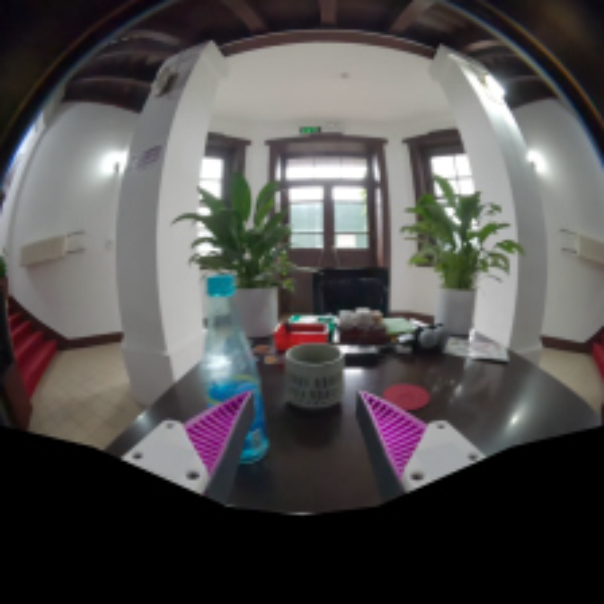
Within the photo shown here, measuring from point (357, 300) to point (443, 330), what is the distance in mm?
688

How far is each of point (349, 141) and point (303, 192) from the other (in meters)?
1.195

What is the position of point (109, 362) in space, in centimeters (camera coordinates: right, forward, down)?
(-211.0, 181.0, 67.3)

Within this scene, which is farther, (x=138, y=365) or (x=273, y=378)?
(x=138, y=365)

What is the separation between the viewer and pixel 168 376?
47.71 inches

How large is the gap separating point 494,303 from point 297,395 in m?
1.405

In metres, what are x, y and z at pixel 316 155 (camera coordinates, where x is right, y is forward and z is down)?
(0.230, 3.514, -2.519)

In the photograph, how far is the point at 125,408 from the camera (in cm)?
115.4

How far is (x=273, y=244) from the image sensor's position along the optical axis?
0.635 metres

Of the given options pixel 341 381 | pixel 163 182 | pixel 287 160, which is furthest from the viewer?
pixel 287 160

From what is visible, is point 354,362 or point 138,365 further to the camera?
point 138,365

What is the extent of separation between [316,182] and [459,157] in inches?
96.37

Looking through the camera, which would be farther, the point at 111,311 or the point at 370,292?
the point at 111,311

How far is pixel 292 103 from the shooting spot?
2.504m

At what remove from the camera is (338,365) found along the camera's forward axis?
1.148 ft

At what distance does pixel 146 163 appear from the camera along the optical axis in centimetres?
101.9

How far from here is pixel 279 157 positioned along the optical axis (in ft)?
11.109

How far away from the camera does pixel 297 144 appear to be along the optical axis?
10.500ft

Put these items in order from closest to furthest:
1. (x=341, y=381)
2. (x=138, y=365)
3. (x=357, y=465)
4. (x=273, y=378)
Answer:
(x=357, y=465) → (x=341, y=381) → (x=273, y=378) → (x=138, y=365)

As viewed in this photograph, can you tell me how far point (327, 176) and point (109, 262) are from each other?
11.961ft

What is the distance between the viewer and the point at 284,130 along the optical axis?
10.371 ft

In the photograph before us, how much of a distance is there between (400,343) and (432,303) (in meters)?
3.338

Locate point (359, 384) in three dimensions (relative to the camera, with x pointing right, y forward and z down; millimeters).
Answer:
(109, 428, 162)
